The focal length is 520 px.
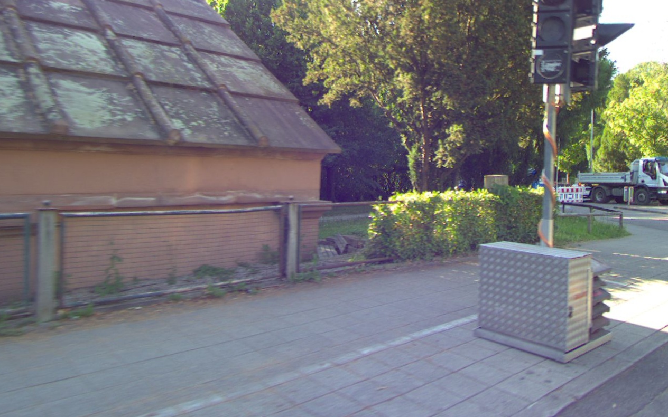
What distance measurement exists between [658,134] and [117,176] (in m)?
47.8

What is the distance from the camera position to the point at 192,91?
7.42 m

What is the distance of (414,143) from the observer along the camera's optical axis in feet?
34.7

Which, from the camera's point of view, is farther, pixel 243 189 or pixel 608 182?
pixel 608 182

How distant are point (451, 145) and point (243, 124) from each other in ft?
12.3

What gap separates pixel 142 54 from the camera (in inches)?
300

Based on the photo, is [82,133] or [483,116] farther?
[483,116]

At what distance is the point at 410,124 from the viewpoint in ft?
35.6

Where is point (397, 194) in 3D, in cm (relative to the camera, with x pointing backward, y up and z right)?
(-789, 21, 96)

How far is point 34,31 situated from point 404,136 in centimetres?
674

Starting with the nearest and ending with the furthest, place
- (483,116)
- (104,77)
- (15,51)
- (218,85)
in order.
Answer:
1. (15,51)
2. (104,77)
3. (218,85)
4. (483,116)

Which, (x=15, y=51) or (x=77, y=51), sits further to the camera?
(x=77, y=51)

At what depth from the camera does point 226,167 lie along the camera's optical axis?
706 centimetres

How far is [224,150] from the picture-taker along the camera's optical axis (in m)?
6.97

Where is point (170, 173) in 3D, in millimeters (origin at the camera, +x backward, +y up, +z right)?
(-6524, 422, -2031)

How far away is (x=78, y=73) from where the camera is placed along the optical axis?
21.1 ft

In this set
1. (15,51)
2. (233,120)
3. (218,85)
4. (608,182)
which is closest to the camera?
(15,51)

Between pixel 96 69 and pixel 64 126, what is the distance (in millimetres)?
1534

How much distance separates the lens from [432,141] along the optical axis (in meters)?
10.6

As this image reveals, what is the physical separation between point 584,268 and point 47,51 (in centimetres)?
783

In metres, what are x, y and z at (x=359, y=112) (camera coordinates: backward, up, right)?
(-25.41, 4.51, 1.27)

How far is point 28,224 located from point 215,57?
5080 mm

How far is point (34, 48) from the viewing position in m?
6.15
